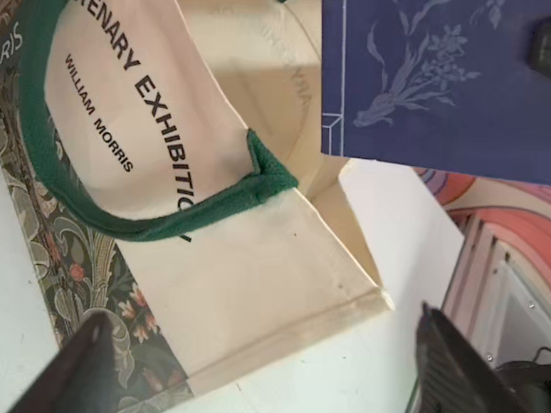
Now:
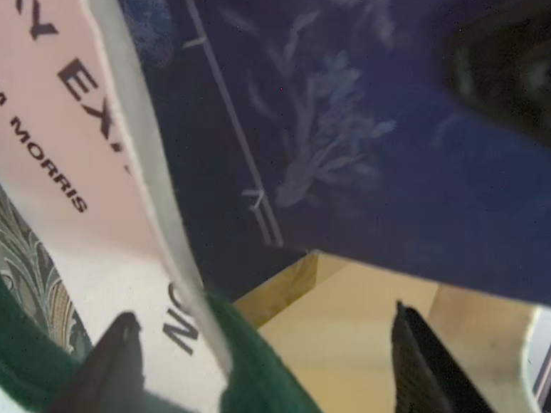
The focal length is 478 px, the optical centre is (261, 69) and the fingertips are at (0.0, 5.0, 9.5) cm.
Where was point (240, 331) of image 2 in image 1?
[257, 143]
